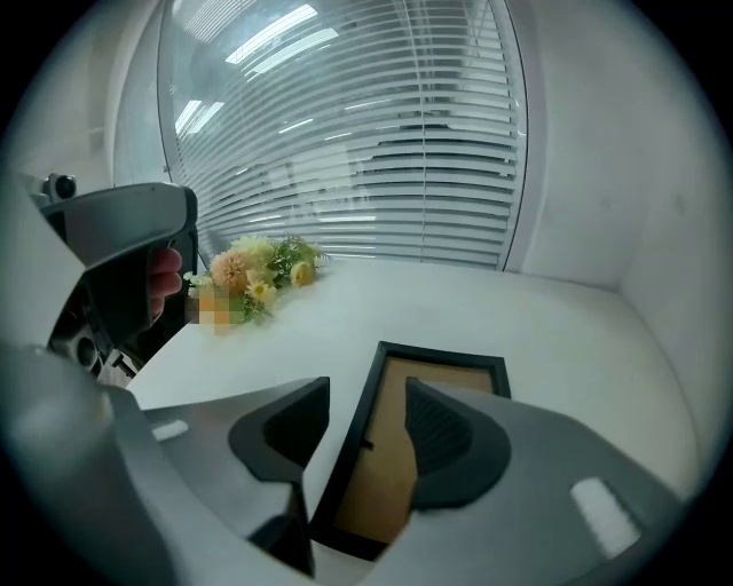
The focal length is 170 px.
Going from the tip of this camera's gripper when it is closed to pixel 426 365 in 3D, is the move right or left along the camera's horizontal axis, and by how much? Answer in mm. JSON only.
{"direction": "right", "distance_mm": 62}

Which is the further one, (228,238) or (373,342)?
(228,238)

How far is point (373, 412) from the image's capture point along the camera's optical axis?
0.117 m

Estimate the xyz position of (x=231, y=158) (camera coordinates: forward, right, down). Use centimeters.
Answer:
(33.1, -36.9, -36.6)

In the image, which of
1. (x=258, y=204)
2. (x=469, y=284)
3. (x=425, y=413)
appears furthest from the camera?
(x=258, y=204)

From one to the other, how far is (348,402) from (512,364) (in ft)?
0.522

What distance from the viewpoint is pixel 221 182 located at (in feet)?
1.268

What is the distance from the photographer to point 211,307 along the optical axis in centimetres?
19.9

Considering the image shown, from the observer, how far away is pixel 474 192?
0.798 feet

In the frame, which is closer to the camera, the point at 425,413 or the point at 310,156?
the point at 425,413

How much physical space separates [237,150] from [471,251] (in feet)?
2.018

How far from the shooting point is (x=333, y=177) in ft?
1.007

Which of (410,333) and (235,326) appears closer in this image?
(410,333)

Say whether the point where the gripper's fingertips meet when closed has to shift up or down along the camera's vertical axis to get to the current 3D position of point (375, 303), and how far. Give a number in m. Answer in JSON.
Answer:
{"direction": "up", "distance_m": 0.037}

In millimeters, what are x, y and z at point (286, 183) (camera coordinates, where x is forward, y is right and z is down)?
(342, -184, -250)

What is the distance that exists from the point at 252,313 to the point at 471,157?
417 millimetres

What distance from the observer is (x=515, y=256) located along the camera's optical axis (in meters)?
0.252

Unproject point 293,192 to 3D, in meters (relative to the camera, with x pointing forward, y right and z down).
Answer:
(0.350, -0.168, -0.228)

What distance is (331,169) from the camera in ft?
0.979

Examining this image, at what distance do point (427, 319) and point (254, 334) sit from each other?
22.0 cm

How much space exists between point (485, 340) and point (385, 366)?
0.111 metres

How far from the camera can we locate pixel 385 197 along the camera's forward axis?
30.2 cm

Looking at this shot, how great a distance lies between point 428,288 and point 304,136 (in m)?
0.378

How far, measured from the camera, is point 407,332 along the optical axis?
0.184 meters

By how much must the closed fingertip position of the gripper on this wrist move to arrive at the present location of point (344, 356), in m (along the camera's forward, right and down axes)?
(0.062, -0.016, 0.013)

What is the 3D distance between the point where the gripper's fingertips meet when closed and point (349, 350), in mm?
68

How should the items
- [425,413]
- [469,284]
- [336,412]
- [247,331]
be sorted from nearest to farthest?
[425,413]
[336,412]
[247,331]
[469,284]
